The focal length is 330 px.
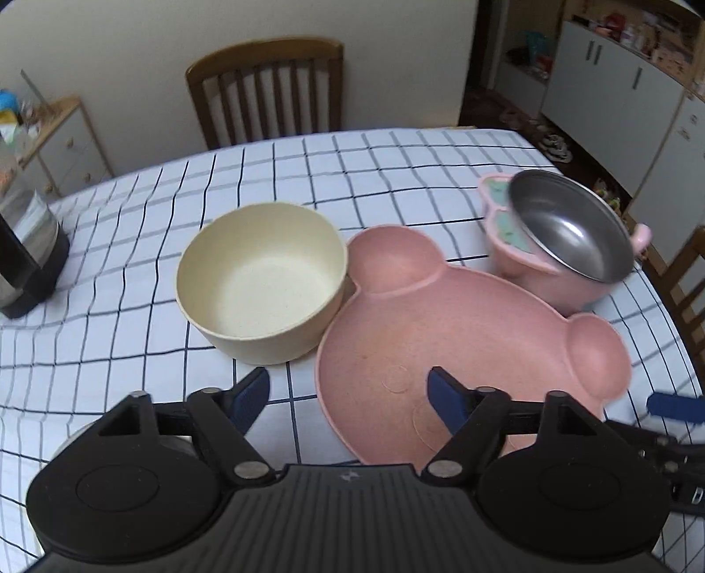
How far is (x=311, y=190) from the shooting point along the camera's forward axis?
1.061 ft

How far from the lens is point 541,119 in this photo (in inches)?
74.35

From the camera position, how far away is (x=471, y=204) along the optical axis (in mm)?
315

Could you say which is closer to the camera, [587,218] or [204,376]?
[204,376]

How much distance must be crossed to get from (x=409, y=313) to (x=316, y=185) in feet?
0.581

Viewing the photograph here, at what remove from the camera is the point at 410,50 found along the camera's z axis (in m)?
0.821

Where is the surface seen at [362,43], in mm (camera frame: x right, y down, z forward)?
(39, -745, 782)

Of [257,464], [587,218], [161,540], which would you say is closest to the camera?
[161,540]

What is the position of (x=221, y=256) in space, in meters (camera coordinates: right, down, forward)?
(-0.095, -0.027, 0.232)

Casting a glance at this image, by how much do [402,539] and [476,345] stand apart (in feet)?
0.634

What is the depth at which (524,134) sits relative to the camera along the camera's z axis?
1.941 meters

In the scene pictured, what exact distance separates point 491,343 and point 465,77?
1.099 m

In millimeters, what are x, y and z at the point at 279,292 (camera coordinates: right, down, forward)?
(-54, 0, 251)

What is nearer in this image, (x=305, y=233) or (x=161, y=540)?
(x=161, y=540)

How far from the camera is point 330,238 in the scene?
0.718ft

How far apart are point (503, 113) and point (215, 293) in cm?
260.4

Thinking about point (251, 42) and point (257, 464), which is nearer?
point (257, 464)

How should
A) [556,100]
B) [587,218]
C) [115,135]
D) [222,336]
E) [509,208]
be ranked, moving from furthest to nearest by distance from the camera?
[556,100], [115,135], [587,218], [509,208], [222,336]

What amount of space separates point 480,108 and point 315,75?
1.891 m

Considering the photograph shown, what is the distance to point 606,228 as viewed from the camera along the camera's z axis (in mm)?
222

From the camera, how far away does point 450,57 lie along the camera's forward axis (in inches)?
33.59

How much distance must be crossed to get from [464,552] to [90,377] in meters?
0.287

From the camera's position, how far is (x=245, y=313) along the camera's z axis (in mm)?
241
